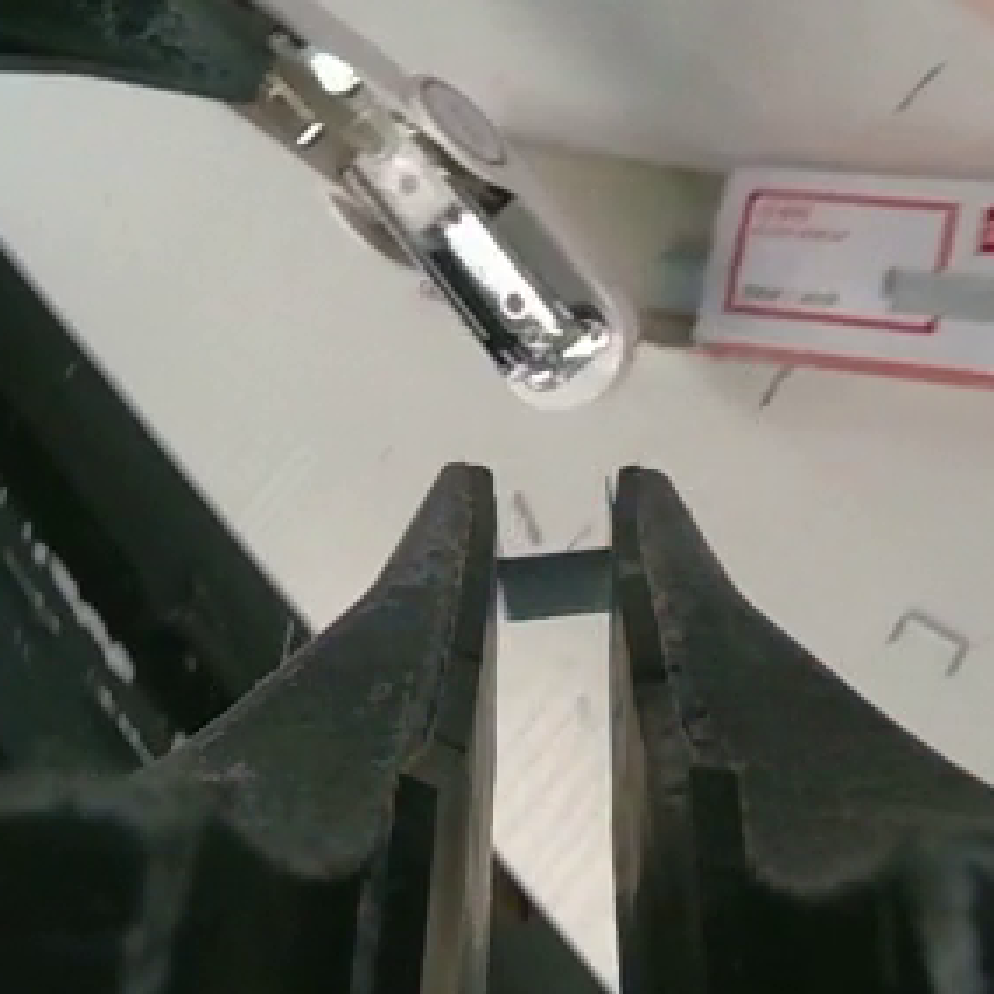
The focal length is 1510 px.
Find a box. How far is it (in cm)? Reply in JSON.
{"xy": [876, 271], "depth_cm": 29.0}
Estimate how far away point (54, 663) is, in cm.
36.7
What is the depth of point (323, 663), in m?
0.094
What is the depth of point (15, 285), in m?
0.415
